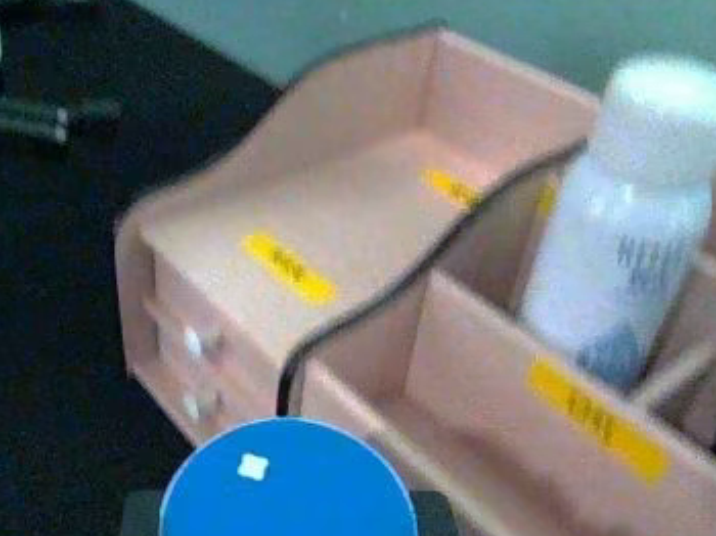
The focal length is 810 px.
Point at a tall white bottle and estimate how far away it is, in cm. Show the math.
Position in the image: (629, 226)
Endpoints: (566, 355), (698, 62)
Size in pixels = √((698 - 566)² + (355 - 62)²) = 321 px
Actual size ≈ 9.7 cm
Depth = focal length · actual size / size in pixels = 810 · 9.7 / 321 = 24.5 cm
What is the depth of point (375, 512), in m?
0.15
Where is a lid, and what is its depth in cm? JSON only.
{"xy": [287, 532], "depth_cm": 14.5}
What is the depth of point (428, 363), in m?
0.31
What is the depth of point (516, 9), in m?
0.46
